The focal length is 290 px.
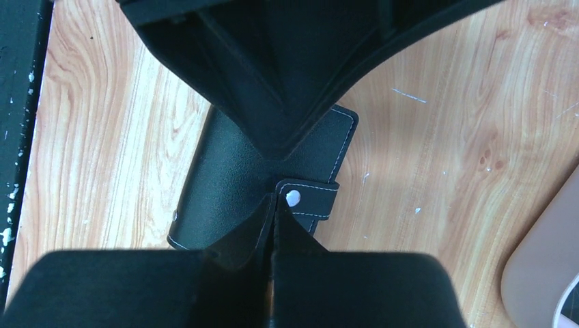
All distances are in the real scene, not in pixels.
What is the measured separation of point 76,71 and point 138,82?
36mm

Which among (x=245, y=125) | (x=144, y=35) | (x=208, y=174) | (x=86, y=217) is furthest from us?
(x=86, y=217)

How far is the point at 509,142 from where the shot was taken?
182mm

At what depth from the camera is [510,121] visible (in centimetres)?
18.1

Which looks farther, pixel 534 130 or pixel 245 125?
pixel 534 130

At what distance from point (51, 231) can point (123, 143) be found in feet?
0.234

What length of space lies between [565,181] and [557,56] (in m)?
0.078

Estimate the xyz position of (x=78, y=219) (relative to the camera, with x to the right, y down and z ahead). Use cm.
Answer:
(-12.7, 3.5, 17.8)

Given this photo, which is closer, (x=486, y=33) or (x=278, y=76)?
(x=278, y=76)

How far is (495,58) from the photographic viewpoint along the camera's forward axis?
17.6cm

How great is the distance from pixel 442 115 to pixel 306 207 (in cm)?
10.2

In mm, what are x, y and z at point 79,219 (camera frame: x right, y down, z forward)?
(-127, 35, 178)

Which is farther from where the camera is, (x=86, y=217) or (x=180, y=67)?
(x=86, y=217)

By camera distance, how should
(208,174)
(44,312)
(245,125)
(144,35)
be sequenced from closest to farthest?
(44,312) < (144,35) < (245,125) < (208,174)

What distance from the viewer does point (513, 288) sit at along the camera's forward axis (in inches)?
6.74

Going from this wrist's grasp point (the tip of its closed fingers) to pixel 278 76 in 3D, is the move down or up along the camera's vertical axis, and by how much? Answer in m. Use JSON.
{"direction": "up", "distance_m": 0.046}

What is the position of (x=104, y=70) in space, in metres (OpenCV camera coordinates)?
(-0.106, -0.053, 0.169)

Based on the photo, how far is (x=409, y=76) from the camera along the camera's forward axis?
17.6 centimetres

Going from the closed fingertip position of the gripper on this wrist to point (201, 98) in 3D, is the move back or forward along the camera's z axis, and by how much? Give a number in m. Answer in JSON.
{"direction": "forward", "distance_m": 0.023}

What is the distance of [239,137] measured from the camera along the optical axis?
0.154 meters

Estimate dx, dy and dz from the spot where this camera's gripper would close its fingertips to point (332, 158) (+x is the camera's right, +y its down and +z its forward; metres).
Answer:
(0.030, -0.022, 0.011)

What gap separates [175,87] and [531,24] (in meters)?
0.216

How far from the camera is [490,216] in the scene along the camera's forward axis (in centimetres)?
18.7

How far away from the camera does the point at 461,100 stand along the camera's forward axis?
0.178 metres

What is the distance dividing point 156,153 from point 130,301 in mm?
159

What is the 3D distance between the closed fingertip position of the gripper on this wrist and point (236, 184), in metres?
0.023

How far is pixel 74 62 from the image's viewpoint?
168mm
